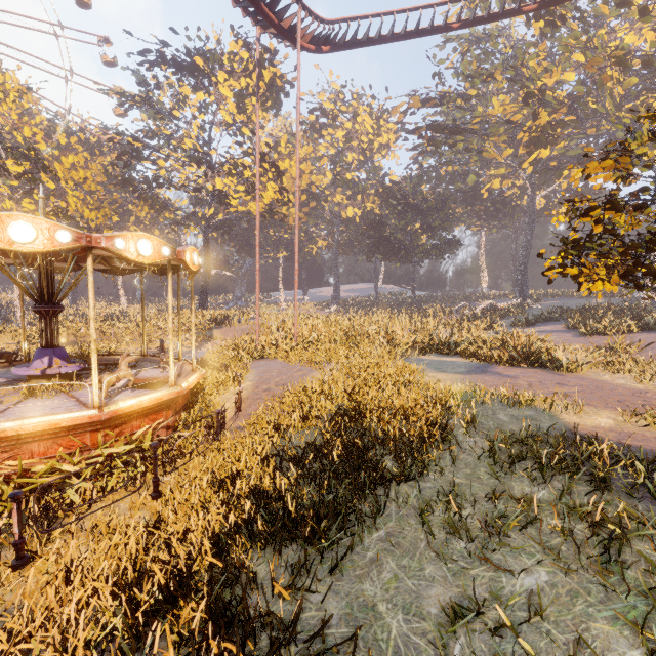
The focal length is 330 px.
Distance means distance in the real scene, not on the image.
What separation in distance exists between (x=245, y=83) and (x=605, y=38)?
30.5m

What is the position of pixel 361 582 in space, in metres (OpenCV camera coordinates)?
(0.39, 2.98, 3.83)

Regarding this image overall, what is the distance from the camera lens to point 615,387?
9.86 m

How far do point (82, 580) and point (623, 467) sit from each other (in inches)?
320

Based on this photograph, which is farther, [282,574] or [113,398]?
[113,398]

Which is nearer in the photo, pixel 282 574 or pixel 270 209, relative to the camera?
pixel 282 574

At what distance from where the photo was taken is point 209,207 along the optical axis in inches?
1537

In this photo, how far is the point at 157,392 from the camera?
8039mm

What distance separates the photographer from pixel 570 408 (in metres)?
7.46

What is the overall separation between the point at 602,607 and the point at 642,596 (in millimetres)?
350

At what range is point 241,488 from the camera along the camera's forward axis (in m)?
6.30

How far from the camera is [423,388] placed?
896 cm

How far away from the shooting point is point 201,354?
2392 centimetres

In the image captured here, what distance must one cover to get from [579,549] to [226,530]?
4.57 meters

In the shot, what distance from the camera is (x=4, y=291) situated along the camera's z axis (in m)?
66.2

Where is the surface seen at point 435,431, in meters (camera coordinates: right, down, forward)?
(2.08, 2.00, 6.38)

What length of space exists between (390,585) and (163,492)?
4841mm

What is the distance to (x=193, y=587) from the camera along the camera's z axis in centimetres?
372

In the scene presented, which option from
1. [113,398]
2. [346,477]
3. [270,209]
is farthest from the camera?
[270,209]

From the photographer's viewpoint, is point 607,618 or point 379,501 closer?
point 607,618

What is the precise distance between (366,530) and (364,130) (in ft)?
187

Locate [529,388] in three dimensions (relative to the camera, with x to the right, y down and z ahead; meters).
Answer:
(5.89, 1.78, 9.59)

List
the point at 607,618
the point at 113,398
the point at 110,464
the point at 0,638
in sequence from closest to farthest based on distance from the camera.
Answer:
the point at 607,618
the point at 0,638
the point at 110,464
the point at 113,398
